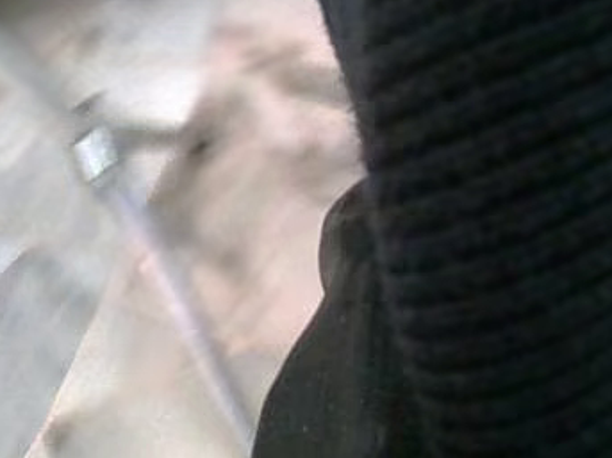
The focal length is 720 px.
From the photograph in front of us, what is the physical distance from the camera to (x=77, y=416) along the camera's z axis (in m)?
0.787

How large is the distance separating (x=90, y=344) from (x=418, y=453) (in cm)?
79.7

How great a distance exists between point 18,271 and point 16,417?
17.4cm

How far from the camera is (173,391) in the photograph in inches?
30.29

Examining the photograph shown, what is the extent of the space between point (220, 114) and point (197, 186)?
0.339 ft

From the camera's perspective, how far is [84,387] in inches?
31.49

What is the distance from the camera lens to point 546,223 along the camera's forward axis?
0.059 meters

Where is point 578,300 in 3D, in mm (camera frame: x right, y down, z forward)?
(24, 6, 60)

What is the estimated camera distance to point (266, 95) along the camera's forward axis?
0.919m

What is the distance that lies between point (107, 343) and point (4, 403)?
0.401ft

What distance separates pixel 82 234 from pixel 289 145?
26.5cm

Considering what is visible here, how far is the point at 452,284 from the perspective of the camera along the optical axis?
2.51 inches

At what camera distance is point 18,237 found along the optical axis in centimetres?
91.3

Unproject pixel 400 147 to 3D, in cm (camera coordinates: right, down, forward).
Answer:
(0.8, -0.7, 6.2)

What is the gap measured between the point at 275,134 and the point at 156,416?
34.8cm

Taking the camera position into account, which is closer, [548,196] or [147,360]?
[548,196]

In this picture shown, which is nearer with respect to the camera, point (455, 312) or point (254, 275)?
point (455, 312)

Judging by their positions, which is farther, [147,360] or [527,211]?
[147,360]

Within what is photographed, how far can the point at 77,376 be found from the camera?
2.651 feet

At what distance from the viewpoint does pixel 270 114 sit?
0.902 meters

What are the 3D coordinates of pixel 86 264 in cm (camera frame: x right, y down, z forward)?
(-25.0, 4.0, 86.9)
